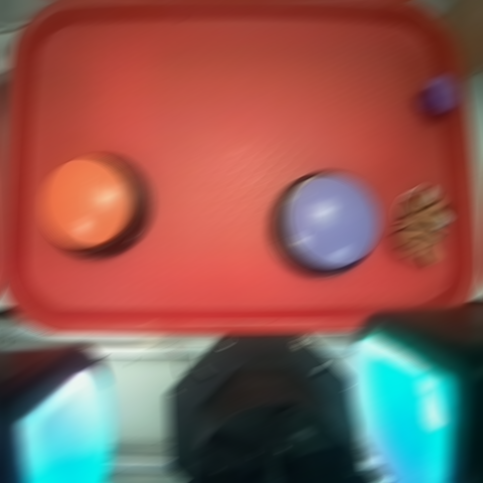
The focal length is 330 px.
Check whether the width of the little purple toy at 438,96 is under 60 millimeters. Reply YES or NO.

YES

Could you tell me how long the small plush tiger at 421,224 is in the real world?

about 63 millimeters

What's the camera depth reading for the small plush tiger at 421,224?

about 277 millimeters

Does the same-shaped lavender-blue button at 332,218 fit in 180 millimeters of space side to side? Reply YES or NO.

YES

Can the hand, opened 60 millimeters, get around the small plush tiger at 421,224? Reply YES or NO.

YES

